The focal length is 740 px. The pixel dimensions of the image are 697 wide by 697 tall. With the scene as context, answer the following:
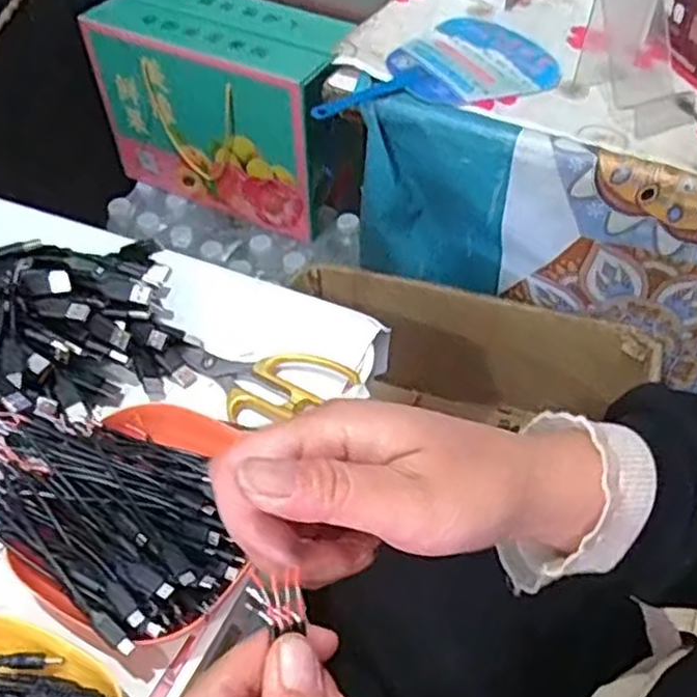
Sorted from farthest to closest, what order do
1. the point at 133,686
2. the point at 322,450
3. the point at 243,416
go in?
1. the point at 243,416
2. the point at 133,686
3. the point at 322,450

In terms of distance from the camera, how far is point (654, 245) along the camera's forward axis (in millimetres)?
693

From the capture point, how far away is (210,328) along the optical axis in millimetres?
574

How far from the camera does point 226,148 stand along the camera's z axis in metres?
0.990

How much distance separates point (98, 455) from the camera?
43.8cm

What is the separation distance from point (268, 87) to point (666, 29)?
435mm

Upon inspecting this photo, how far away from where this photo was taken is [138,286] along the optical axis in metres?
0.517

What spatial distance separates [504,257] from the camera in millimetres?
801

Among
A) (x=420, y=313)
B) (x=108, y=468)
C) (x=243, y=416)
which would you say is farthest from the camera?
(x=420, y=313)

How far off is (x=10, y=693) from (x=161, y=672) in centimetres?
7.2

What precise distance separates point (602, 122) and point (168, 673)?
0.596 m

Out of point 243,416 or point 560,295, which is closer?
point 243,416

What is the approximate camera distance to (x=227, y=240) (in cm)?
104.8

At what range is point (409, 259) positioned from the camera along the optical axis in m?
0.867

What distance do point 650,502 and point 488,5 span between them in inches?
27.04

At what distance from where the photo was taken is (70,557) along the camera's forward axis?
1.294ft

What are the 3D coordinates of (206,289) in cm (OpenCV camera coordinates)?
(-11.0, -4.5, 58.8)

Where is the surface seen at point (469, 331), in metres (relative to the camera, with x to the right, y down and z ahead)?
(0.140, -0.020, 0.852)

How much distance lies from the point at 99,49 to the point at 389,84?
45.2 cm

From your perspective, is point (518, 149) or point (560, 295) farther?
point (560, 295)

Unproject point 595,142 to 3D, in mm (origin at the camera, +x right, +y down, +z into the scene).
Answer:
(226, -188, 674)

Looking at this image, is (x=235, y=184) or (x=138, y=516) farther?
(x=235, y=184)
